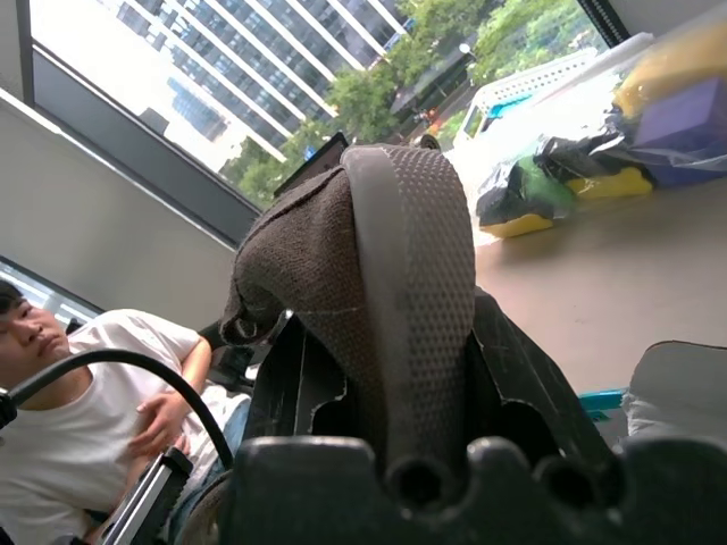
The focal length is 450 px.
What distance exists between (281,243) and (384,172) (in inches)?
0.79

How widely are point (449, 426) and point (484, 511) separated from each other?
0.015 metres

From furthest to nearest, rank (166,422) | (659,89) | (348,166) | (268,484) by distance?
(166,422), (659,89), (348,166), (268,484)

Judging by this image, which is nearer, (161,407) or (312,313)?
(312,313)

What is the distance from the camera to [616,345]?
0.958 feet

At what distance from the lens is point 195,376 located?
97.3 cm

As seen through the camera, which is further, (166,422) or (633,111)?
(166,422)

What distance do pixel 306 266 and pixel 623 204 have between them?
37.6 cm

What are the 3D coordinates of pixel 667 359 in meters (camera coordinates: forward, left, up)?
(0.212, -0.147, -0.042)

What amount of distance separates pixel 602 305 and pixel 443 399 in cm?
30.2

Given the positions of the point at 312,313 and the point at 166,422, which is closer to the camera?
the point at 312,313

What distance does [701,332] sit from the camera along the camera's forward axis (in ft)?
0.835

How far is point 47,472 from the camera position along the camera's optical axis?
810 mm

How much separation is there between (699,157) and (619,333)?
131 mm

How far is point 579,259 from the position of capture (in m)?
0.365

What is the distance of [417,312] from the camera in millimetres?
64

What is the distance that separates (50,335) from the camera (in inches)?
33.12

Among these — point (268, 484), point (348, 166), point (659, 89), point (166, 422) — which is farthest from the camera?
point (166, 422)

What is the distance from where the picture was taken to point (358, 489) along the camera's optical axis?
0.052 meters

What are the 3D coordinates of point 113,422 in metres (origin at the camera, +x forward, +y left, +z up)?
(0.866, 0.483, -0.296)

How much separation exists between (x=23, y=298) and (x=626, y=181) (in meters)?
0.998

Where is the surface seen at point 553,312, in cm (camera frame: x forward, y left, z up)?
(35.2, -15.4, -3.2)

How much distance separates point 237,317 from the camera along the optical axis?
3.36 inches
